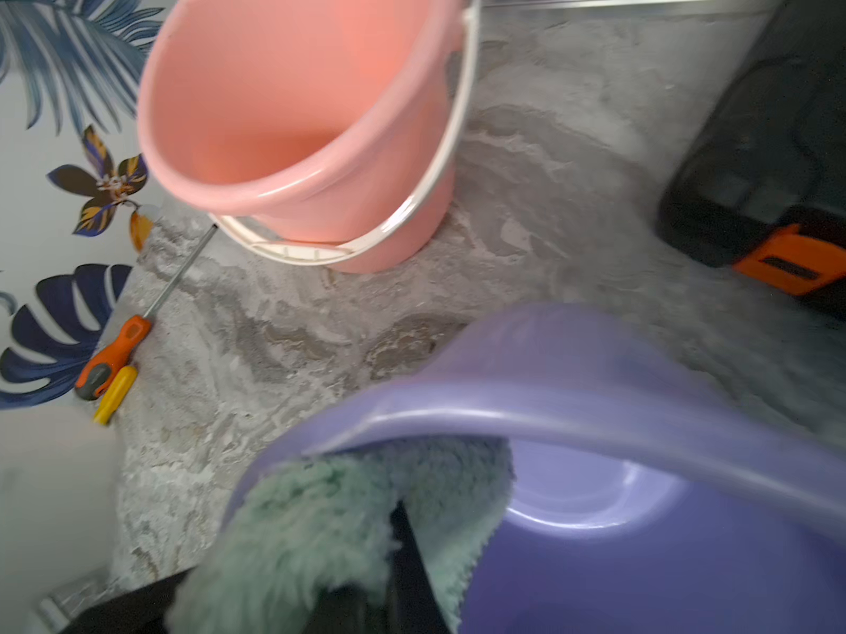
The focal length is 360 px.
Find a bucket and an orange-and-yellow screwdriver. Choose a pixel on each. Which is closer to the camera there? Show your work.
Bucket: at (247, 126), depth ≈ 29.7 cm
Orange-and-yellow screwdriver: at (110, 360), depth ≈ 41.2 cm
Depths: 29.7 < 41.2
Closer to the camera: bucket
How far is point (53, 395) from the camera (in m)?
0.46
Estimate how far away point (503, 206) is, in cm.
32.7
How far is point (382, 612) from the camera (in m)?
0.06
